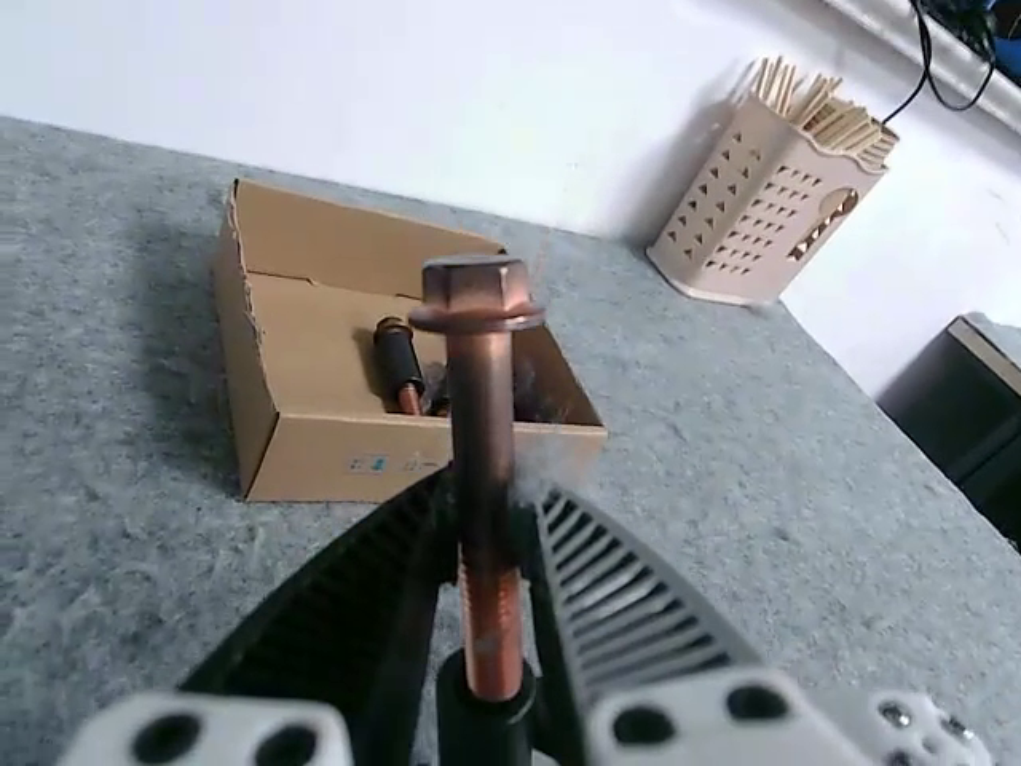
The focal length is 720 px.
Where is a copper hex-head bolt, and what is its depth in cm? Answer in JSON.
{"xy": [476, 299], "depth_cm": 10.4}
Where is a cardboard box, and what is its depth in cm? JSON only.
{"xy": [310, 270], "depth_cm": 39.0}
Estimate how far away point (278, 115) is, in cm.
45.0
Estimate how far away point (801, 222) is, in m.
0.64
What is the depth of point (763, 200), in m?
0.59
